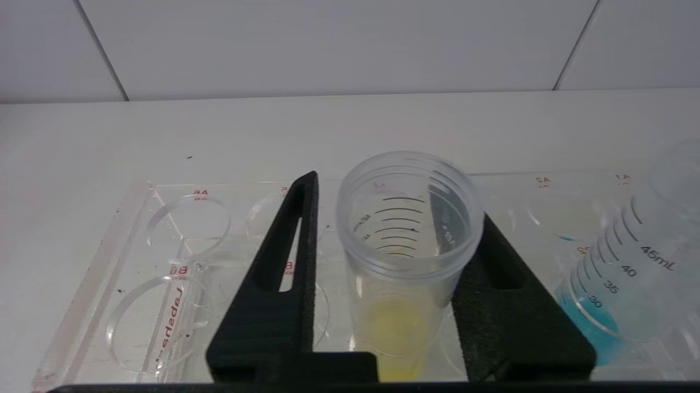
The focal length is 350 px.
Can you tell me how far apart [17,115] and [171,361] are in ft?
0.915

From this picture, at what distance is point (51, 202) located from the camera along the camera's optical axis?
23.8 cm

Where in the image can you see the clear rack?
[137,256]

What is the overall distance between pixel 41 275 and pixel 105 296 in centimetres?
4.4

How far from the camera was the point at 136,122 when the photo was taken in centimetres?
29.7

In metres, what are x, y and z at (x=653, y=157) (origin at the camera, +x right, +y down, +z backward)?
(0.244, -0.029, -0.277)

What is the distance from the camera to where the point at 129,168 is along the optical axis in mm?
261

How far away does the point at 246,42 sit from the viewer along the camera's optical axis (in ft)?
0.941

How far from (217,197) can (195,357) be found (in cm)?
10.6

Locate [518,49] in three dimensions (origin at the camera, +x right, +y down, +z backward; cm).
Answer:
(14.8, -12.5, -30.2)

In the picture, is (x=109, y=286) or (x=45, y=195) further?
(x=45, y=195)

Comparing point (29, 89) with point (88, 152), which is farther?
point (29, 89)

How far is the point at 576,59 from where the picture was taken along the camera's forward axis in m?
0.312

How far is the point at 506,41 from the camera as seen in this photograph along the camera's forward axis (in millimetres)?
296

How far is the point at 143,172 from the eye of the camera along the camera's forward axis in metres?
0.258

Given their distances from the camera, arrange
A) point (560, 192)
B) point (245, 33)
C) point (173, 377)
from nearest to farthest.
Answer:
point (173, 377) < point (560, 192) < point (245, 33)

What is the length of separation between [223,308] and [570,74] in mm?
350

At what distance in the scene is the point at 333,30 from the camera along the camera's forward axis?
0.925ft
